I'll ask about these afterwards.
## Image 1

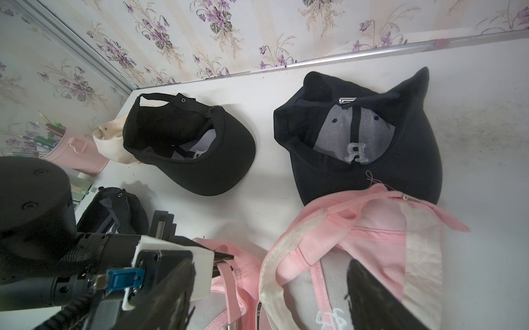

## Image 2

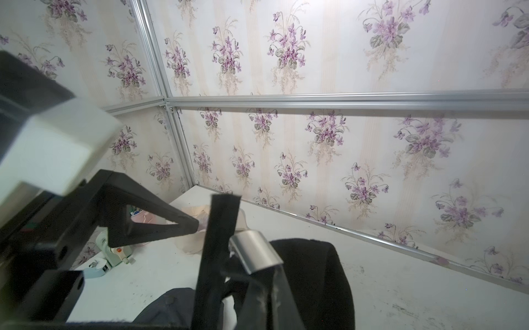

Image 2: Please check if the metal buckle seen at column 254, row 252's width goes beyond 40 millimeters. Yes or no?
No.

